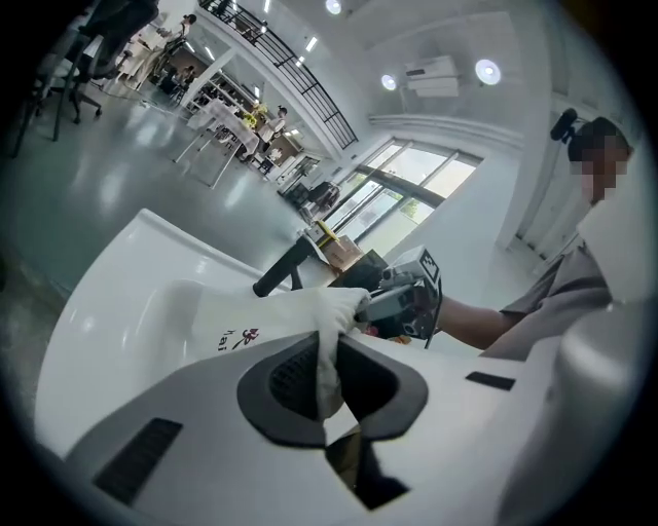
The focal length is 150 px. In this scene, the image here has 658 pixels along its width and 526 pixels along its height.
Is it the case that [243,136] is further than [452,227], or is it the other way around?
[452,227]

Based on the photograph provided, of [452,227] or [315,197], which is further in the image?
[315,197]

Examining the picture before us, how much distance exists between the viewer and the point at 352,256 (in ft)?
9.946

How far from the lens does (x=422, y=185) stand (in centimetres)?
302.0

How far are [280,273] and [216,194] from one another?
1.681 meters

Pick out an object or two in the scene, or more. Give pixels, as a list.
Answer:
- bag [257, 323]

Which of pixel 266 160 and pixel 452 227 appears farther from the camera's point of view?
pixel 266 160

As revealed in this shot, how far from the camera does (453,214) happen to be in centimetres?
211.6

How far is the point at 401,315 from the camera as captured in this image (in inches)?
9.64

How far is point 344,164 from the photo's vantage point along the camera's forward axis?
186.24 inches

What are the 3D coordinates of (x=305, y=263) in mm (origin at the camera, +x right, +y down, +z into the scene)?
(-283, 92, 2191)

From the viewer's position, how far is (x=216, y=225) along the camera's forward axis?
1107 mm

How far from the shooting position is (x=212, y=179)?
4.962 feet

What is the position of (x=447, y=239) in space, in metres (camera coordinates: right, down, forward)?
(1.904, -0.268, 2.049)

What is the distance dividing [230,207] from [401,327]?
1.842 m

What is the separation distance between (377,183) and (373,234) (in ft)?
5.455

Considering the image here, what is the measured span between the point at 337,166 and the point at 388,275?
561.6 centimetres

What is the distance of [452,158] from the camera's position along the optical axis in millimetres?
2769
